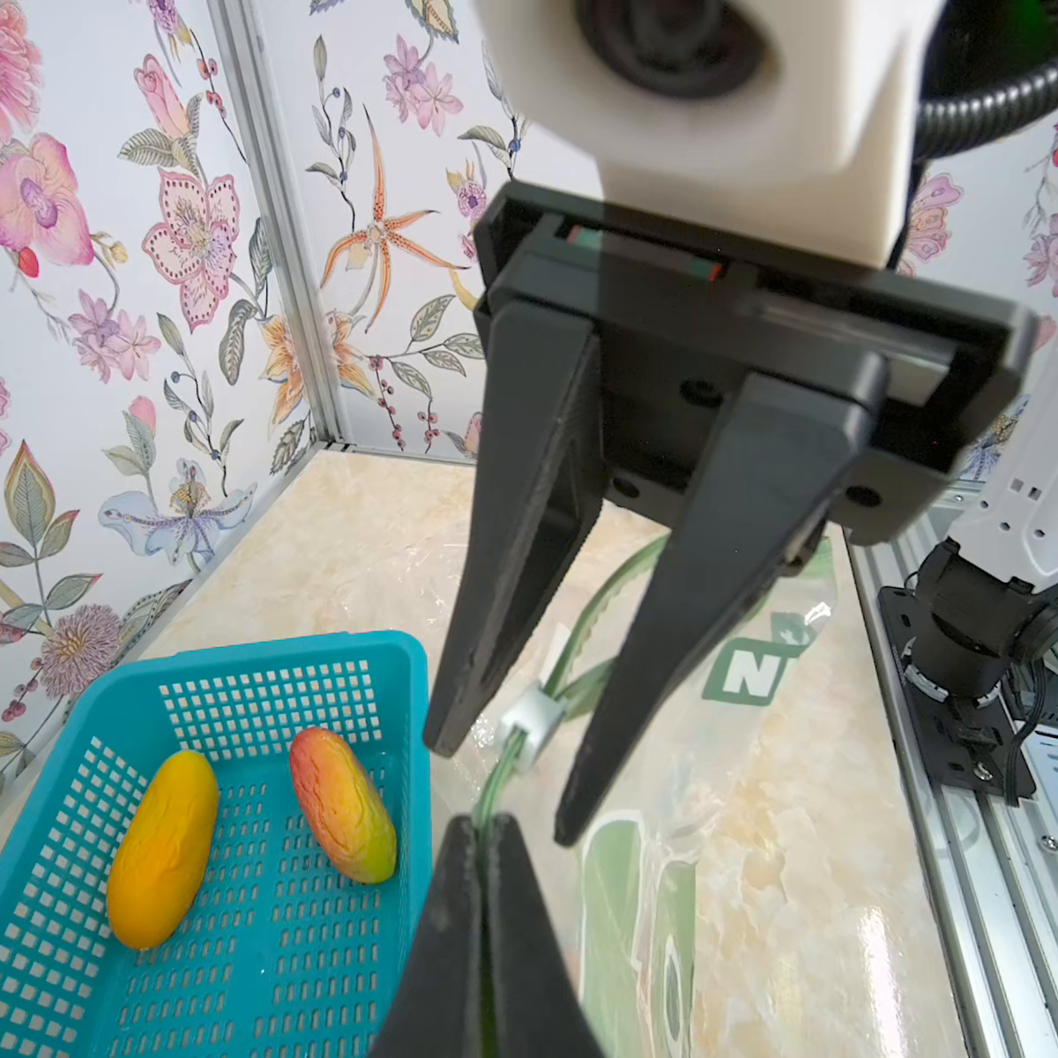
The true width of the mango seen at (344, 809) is 0.051 m.
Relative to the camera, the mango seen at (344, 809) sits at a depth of 0.420 m.
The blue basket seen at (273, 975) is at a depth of 0.390 m.
